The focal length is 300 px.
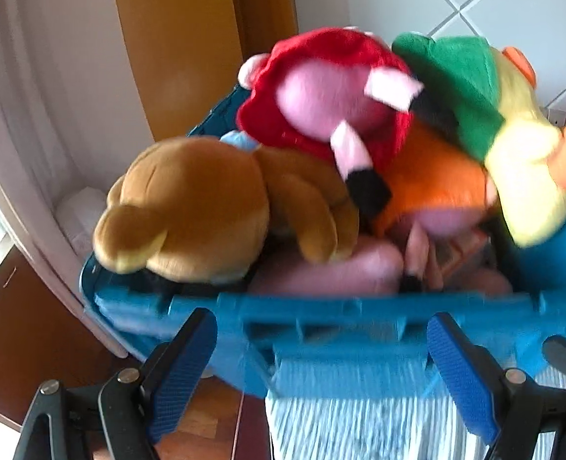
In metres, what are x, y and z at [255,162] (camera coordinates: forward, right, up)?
(0.188, -0.018, 0.042)

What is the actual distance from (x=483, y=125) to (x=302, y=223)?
5.44 inches

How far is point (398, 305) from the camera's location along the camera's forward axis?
0.16 metres

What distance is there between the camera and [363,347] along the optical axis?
174 millimetres

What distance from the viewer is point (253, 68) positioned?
153mm

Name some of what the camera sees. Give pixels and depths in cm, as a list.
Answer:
- blue plastic crate (345, 322): 16.0 cm
- brown bear (192, 208): 16.3 cm
- striped blue-and-white bedcover (370, 451): 31.4 cm
- floor (201, 446): 97.6 cm

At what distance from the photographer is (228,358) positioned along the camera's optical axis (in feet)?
0.81

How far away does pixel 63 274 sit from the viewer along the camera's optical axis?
3.018 feet

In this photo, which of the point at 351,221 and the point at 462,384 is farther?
the point at 351,221

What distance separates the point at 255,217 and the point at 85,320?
128.1 centimetres

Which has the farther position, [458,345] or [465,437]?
[465,437]

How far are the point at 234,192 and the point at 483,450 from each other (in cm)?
44.6

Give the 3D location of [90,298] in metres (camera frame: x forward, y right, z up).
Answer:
(0.201, -0.154, -0.053)

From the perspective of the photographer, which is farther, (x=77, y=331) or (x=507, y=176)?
(x=77, y=331)

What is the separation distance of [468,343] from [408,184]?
145 millimetres

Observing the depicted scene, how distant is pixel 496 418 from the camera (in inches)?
2.07

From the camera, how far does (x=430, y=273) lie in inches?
8.14

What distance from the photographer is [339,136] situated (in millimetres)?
166
